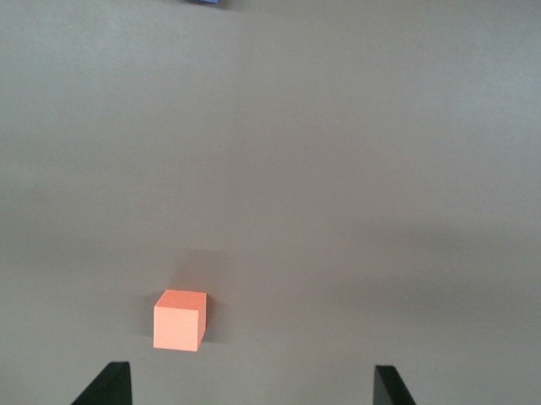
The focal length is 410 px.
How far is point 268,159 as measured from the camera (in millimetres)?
562

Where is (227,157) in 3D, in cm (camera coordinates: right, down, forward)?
(-5.7, -6.1, 56.3)

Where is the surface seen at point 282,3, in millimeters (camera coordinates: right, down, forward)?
(15, -246, 521)

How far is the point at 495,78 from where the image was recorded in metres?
0.53

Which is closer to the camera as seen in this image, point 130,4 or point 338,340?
point 130,4

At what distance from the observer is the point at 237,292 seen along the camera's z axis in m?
0.60

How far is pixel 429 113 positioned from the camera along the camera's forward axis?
1.776 feet

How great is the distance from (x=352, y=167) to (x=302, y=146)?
0.243ft

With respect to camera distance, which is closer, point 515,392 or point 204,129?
point 204,129

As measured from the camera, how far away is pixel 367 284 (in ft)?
1.95

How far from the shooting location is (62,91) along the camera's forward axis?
55.3 cm

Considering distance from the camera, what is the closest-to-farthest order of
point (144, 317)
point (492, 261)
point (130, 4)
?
point (130, 4) → point (492, 261) → point (144, 317)

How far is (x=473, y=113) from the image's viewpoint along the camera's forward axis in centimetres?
53.9

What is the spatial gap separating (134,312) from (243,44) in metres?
0.41

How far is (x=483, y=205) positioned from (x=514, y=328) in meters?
0.20

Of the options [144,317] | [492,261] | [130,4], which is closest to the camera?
[130,4]

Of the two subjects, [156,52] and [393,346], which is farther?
[393,346]

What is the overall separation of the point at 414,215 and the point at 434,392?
29.3cm

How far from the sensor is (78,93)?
21.77 inches

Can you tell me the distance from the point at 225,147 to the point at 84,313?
33.2 centimetres

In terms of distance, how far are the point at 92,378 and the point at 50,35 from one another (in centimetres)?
50.2

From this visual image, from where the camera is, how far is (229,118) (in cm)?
55.3

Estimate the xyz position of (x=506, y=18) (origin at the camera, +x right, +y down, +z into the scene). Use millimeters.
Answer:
(296, -231, 515)
